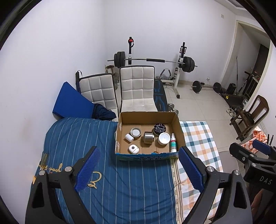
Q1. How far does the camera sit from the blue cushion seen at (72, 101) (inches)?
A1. The blue cushion seen at (72, 101) sits about 29.7 in away.

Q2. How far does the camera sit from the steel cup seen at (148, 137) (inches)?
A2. The steel cup seen at (148, 137) sits about 21.1 in away.

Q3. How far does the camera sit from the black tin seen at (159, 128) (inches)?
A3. The black tin seen at (159, 128) sits about 23.8 in away.

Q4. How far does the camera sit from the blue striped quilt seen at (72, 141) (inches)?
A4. The blue striped quilt seen at (72, 141) sits about 21.1 in away.

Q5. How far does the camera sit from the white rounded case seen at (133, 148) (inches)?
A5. The white rounded case seen at (133, 148) sits about 20.7 in away.

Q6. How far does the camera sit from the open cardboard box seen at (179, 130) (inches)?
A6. The open cardboard box seen at (179, 130) sits about 21.2 in away.

